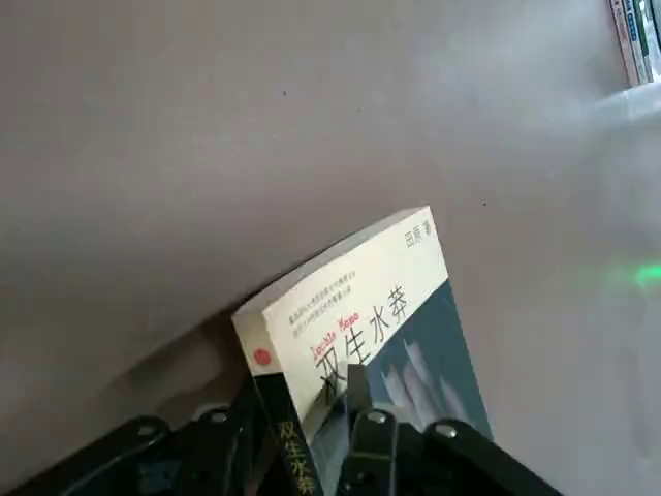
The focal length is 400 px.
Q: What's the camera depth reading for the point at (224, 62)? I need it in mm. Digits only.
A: 182
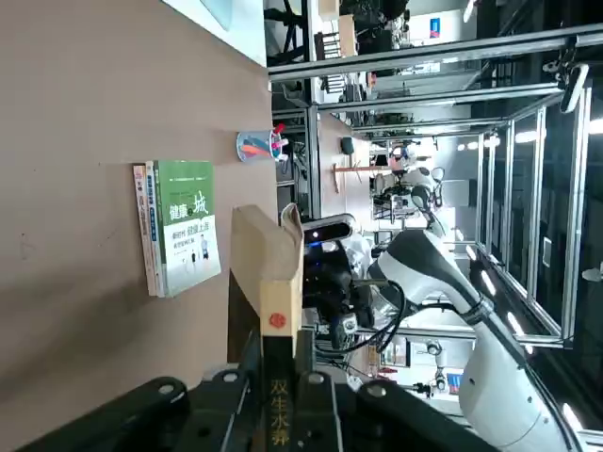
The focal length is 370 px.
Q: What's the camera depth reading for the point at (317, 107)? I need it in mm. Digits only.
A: 1860
